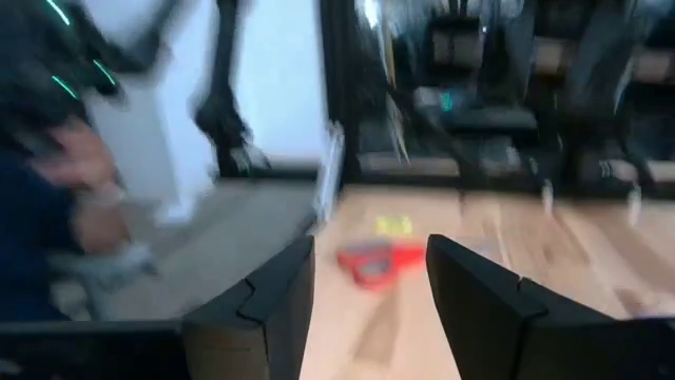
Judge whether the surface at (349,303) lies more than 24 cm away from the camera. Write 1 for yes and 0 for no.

1

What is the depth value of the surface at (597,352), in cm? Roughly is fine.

around 4 cm

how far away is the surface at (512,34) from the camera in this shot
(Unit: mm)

around 245 mm

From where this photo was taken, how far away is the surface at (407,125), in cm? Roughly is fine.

around 54 cm

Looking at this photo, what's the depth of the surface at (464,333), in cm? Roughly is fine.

around 8 cm

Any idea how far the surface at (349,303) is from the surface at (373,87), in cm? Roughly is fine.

around 34 cm

